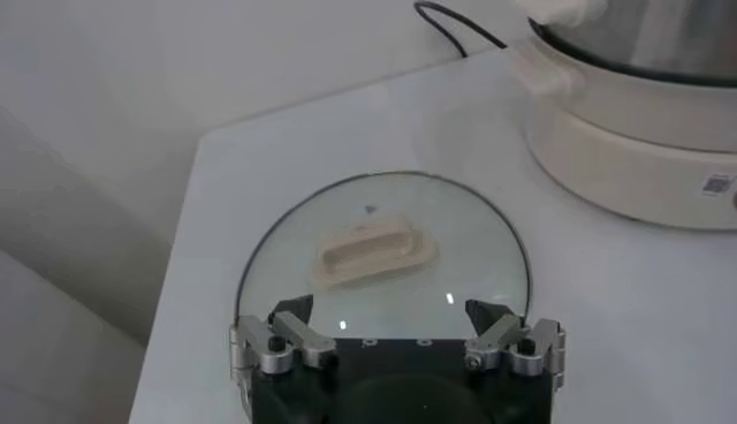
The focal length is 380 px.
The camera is 31 centimetres above the table.
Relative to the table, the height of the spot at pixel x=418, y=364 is 18 centimetres.
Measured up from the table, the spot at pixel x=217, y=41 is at 12 centimetres.
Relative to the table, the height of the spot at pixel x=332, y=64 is 5 centimetres.
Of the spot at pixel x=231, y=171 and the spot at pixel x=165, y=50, the spot at pixel x=165, y=50 is higher.
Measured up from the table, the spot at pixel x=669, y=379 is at 0 centimetres.
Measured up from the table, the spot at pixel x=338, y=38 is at 8 centimetres.
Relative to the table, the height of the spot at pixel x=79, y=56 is 16 centimetres.
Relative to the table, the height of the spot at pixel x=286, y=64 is 7 centimetres.
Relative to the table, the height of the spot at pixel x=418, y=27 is 6 centimetres.
